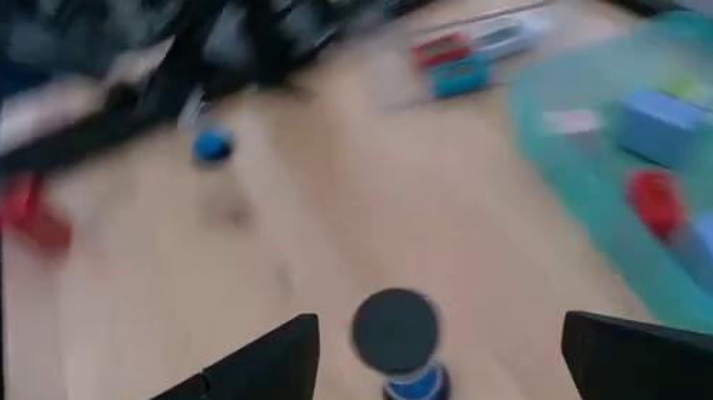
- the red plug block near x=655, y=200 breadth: 47 mm
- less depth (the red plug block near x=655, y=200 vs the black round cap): the black round cap
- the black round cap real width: 44 mm
